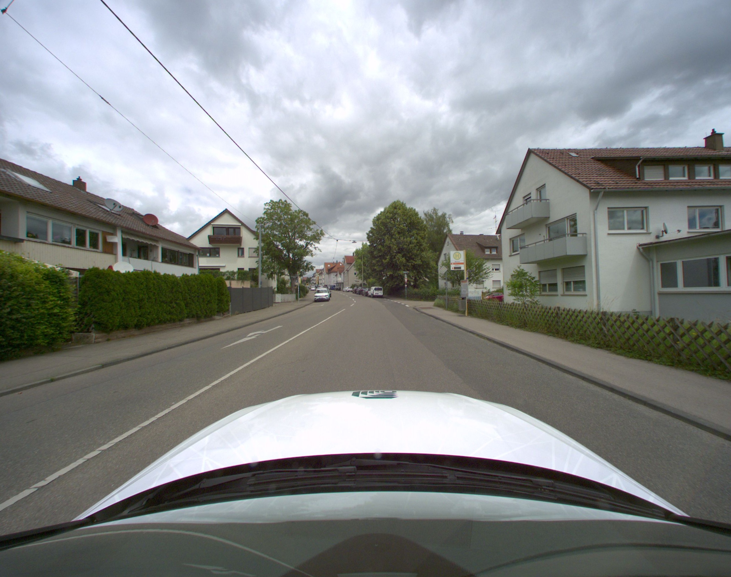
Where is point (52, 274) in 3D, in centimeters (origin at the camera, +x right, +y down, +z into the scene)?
(-930, -35, 800)

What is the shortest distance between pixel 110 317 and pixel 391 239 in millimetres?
36896

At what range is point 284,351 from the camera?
6.93m

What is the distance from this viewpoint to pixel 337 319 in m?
14.1

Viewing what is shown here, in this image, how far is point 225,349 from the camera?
791cm

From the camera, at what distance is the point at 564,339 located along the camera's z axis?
24.3 ft

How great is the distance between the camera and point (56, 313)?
26.2ft

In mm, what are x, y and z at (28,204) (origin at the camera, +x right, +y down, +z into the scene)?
(-16103, -3811, 12867)

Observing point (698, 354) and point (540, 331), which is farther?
point (540, 331)

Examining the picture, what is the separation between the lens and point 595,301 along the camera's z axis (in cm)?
1393

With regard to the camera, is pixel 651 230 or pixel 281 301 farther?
pixel 281 301

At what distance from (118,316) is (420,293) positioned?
1350 inches

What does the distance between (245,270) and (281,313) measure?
2004 cm

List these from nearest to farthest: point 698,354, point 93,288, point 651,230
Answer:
point 698,354, point 93,288, point 651,230

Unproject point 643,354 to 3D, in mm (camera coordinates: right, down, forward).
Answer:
(5522, 1342, 5528)

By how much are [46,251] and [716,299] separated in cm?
3068

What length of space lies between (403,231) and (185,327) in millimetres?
35326

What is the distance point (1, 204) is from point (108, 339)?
9.86m

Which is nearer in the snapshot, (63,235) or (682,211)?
(682,211)

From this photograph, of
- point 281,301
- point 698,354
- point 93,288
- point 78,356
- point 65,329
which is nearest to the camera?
point 698,354

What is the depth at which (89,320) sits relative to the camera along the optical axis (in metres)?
9.20

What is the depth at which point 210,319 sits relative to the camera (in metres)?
15.5

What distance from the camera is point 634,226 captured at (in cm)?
1630
